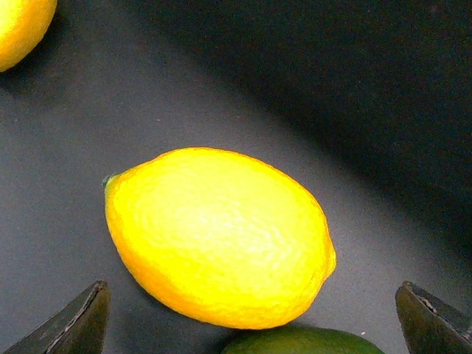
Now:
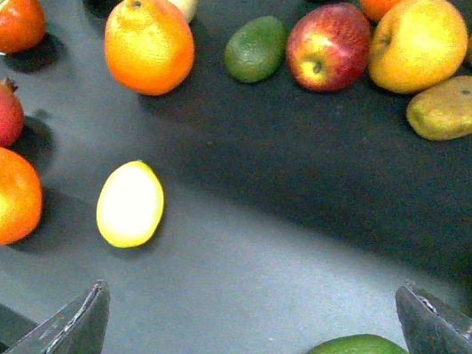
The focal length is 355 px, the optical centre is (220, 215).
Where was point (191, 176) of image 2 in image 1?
out of view
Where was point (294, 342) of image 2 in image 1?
hidden
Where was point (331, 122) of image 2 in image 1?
out of view
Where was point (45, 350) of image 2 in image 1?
on the gripper
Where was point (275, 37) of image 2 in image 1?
out of view
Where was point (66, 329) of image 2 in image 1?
on the gripper
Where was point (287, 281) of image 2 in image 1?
hidden
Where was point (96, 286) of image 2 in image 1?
on the gripper
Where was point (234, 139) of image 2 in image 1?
out of view
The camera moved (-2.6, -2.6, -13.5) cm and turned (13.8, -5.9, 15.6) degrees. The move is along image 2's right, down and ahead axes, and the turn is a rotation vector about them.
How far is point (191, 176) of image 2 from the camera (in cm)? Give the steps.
Same point in image 1: out of view, so can't triangulate
Depth by eye ≈ 35.6 cm
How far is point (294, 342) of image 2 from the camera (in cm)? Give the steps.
Same point in image 1: hidden, so can't triangulate
Depth by eye ≈ 28.2 cm
